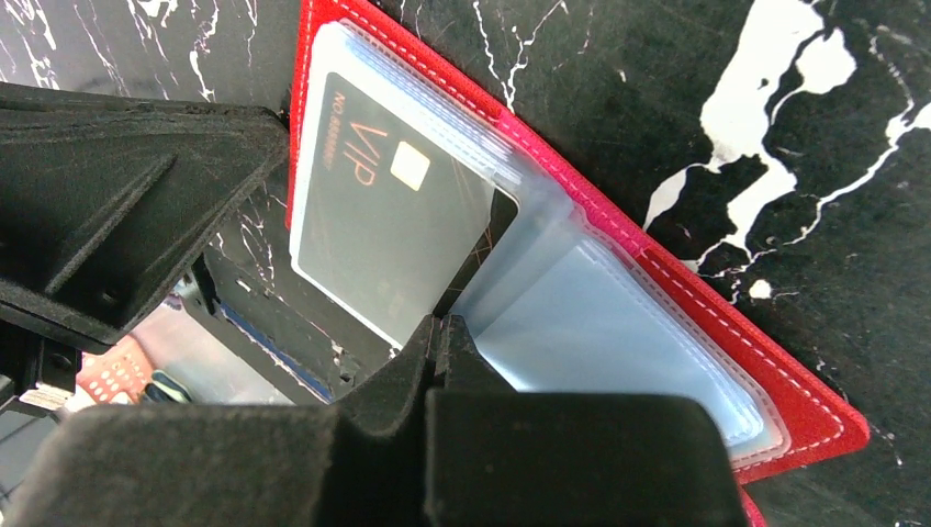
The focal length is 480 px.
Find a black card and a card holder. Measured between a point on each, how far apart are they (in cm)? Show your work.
Black card: at (402, 208), depth ~ 12.3 cm
Card holder: at (819, 433), depth ~ 10.4 cm
Gap across the image ~ 10.8 cm
Depth gap = 12.3 - 10.4 = 1.9 cm
Total distance = sqrt(gap across the image**2 + depth gap**2) = sqrt(10.8**2 + 1.9**2) = 11.0 cm
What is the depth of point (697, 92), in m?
0.083
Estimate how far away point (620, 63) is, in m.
0.088
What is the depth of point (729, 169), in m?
0.087
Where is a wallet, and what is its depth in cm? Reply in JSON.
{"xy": [450, 222], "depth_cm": 11.7}
